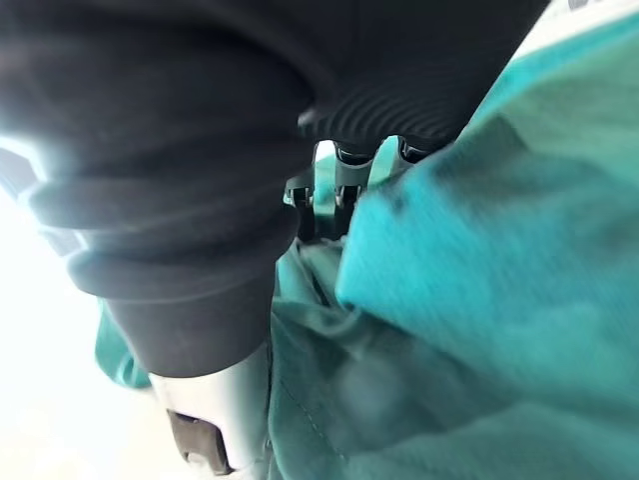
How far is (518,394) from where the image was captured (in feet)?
0.285

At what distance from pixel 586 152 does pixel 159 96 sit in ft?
0.430

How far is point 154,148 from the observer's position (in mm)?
42

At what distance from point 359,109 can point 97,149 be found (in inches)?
1.90

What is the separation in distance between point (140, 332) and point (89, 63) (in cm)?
4.7

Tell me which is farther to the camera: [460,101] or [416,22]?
[460,101]

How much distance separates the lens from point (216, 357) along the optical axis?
65 millimetres

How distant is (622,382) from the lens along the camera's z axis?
0.251ft

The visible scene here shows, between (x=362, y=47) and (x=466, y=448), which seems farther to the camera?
(x=466, y=448)

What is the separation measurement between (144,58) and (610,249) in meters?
0.121

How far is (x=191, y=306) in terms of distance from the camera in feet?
0.190

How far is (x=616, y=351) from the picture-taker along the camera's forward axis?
79 mm

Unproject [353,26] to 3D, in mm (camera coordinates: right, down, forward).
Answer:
(6, -33, 45)

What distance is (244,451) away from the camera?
7.9 centimetres

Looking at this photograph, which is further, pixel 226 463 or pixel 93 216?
pixel 226 463

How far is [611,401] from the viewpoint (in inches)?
3.02

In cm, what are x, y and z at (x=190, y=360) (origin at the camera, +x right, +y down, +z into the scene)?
(-2.6, 2.3, 6.4)
